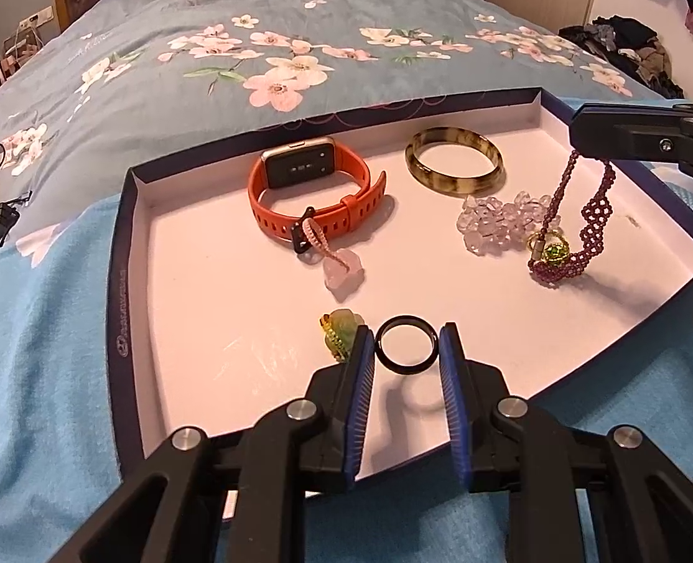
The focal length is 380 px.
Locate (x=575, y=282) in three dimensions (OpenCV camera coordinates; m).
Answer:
(0.114, 0.003, 0.168)

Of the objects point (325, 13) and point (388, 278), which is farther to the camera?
point (325, 13)

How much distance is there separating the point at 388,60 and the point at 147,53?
0.41m

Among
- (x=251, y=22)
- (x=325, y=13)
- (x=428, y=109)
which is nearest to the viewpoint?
(x=428, y=109)

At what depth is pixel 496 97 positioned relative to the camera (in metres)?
0.24

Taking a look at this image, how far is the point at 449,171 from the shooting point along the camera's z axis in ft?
0.72

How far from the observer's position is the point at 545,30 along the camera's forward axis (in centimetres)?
73.2

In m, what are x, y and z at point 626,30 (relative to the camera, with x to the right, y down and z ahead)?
(1.129, -1.024, 1.006)

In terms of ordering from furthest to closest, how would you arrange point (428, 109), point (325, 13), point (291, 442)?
point (325, 13) > point (428, 109) > point (291, 442)

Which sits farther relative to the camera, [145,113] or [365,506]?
[145,113]

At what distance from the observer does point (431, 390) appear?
142 mm

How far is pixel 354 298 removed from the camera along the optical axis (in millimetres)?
169

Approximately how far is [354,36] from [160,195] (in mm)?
648

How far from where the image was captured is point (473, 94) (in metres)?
0.23

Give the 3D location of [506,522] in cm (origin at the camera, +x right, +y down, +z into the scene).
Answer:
(5.2, 8.8, 10.8)

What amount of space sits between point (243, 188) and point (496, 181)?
0.495 feet

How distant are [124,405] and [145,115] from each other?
380 millimetres

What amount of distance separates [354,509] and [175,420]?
7.7 centimetres

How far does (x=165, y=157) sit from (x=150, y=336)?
0.332 ft

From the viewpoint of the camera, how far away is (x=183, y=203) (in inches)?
8.29

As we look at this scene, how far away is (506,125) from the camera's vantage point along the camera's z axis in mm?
249

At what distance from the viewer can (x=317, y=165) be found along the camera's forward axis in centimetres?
21.0
